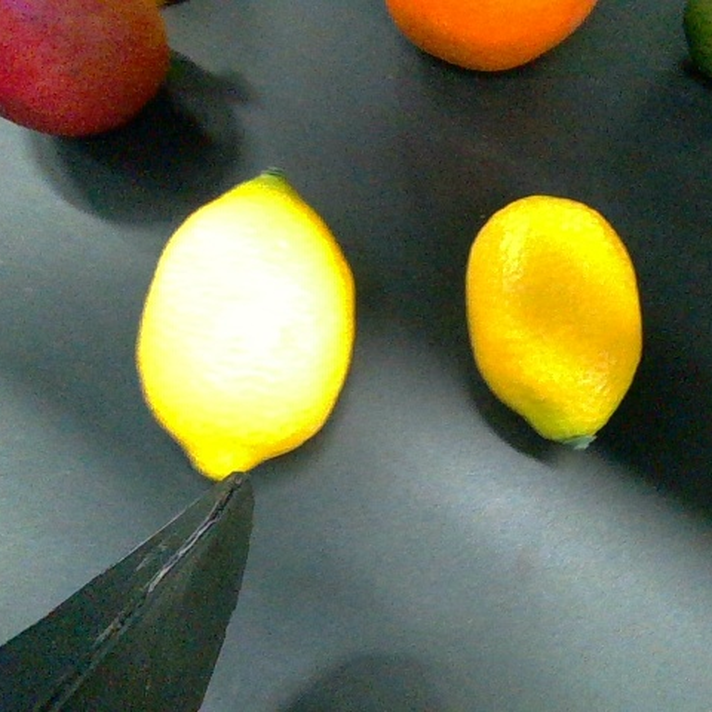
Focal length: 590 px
> What move in the gripper's own frame would carry the fingertips to the lemon at <248, 319>?
Left by 59 mm; up by 1 mm; forward by 67 mm
> How far sideways must you move the gripper to be aligned with the large round orange at <491, 36>?
Right by 11 mm
> How far should I advance the hand so its fingertips are level with the large round orange at <491, 36>?
180 mm
